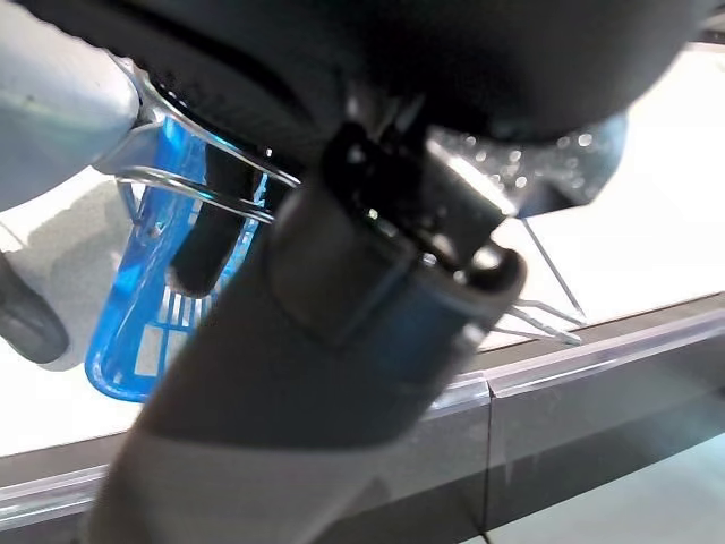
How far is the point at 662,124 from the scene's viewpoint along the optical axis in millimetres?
672

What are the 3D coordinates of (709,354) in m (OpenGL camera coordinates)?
(0.700, -0.126, -0.679)

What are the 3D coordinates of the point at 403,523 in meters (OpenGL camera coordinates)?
(0.067, -0.386, -0.572)

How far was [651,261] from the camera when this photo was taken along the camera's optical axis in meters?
0.775

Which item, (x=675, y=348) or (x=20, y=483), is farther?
(x=675, y=348)

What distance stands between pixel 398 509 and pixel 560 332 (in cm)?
49.0

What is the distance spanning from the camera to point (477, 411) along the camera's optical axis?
1.794ft

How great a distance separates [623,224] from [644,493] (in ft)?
1.800

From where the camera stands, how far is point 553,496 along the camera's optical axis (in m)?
0.670

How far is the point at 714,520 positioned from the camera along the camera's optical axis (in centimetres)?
62.0

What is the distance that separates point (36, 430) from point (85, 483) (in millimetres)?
155

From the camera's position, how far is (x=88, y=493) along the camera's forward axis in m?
0.420

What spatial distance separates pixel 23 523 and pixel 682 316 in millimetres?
1200

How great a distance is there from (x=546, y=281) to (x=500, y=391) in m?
0.280

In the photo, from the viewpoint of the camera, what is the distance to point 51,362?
48.4cm

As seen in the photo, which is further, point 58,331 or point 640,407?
point 640,407

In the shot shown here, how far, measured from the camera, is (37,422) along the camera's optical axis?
1.639 ft

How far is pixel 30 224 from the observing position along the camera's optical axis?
433 millimetres

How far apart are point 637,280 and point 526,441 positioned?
479mm

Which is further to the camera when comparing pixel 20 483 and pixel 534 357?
pixel 534 357

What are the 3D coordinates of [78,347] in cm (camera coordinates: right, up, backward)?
(-40.5, -8.0, -48.9)
